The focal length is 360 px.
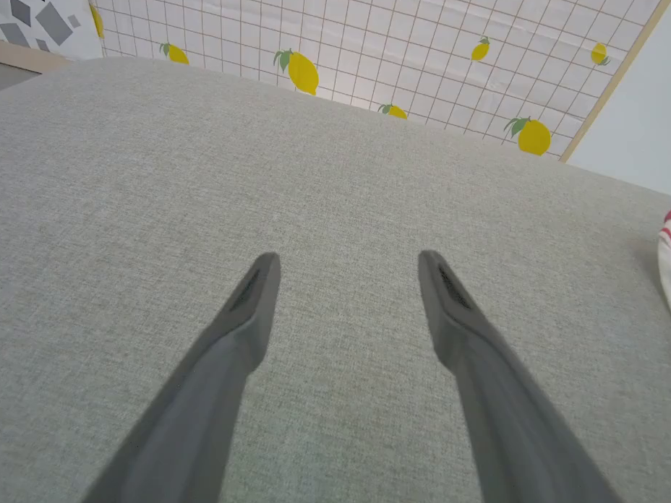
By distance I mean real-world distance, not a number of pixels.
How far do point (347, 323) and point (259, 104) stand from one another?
0.256m

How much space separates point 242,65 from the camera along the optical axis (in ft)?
2.868

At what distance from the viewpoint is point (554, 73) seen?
0.737m

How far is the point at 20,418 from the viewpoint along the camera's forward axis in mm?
132

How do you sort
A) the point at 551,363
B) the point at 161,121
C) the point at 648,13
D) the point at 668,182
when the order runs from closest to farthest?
the point at 551,363
the point at 161,121
the point at 648,13
the point at 668,182

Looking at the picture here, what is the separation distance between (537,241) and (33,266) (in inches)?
12.13

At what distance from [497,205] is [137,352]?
0.854ft

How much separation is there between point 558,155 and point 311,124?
2.581 ft

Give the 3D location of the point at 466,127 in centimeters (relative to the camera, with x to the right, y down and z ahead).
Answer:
(32.3, -31.0, 86.0)

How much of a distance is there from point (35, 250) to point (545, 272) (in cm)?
29.8

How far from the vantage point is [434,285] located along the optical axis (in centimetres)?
9.3

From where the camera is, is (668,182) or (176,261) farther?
(668,182)

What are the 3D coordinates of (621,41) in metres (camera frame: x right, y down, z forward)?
(0.580, -0.426, 0.671)

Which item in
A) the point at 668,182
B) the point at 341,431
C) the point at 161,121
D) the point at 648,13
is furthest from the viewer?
the point at 668,182

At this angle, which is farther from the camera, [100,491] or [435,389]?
[435,389]

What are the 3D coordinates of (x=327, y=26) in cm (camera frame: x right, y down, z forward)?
(-1.8, -51.3, 77.4)

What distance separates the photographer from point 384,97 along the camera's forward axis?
85.5 centimetres

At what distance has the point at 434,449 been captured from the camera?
0.148m

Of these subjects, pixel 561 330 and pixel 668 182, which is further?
pixel 668 182

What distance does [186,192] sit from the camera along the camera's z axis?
0.225 m

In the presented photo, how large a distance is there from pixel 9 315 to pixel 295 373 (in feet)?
0.433

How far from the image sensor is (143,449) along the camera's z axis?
2.18 inches

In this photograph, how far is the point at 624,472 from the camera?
0.153 m
